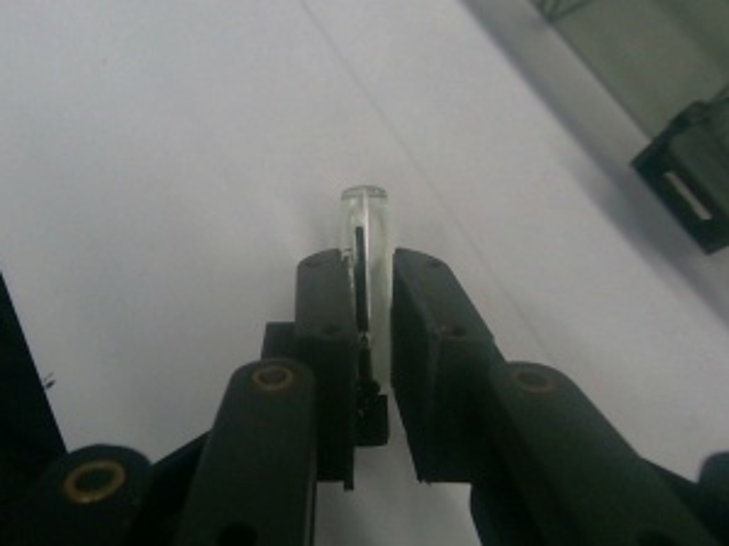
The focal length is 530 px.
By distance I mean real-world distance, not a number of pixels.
The point at <632, 135> and the point at <132, 201> are 0.128 m apart.
The point at <42, 67> and the point at <371, 127> are 0.100 m apart.
The distance from the camera to the point at <425, 86> is 0.142 m.
